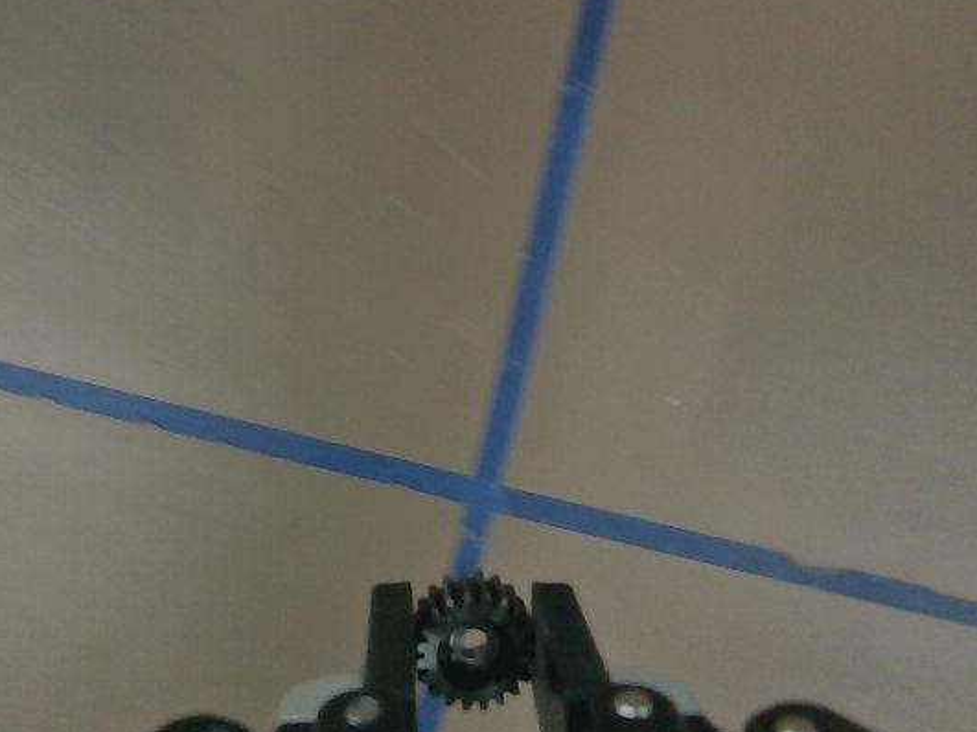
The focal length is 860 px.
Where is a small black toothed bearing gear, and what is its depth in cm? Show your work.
Position in the image: (471, 618)
Endpoints: (473, 576), (473, 705)
Size in pixels = 705 − 576 = 129 px
Actual size ≈ 2.1 cm
Distance = focal length × actual size / size in pixels = 860 × 2.1 / 129 = 14.0 cm
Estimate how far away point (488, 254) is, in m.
0.28
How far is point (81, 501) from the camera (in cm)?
29.9
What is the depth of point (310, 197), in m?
0.28
